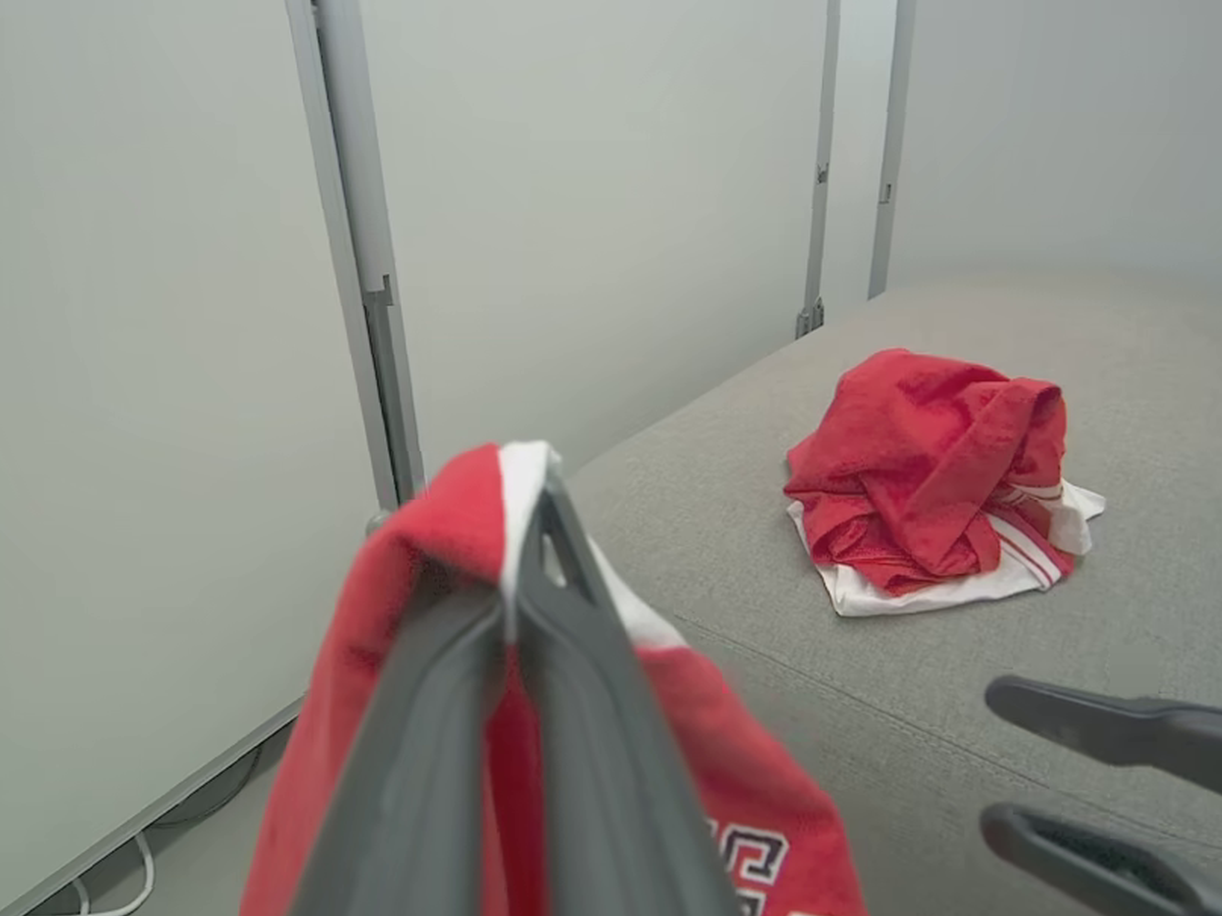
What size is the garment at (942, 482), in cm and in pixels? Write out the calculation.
Real span ≈ 15.7 cm
Opposite edges: (921, 355), (962, 602)
Apparent span = √((962 − 921)² + (602 − 355)²) = 250 px
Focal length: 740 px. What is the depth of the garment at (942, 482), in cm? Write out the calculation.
Depth = focal length × real span ÷ apparent span = 740 × 15.7 ÷ 250 = 46.5 cm
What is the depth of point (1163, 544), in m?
0.472
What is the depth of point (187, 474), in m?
0.670
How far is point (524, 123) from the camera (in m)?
0.876
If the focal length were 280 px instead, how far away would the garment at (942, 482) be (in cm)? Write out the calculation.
Depth = focal length × real span ÷ apparent span = 280 × 15.7 ÷ 250 = 17.6 cm
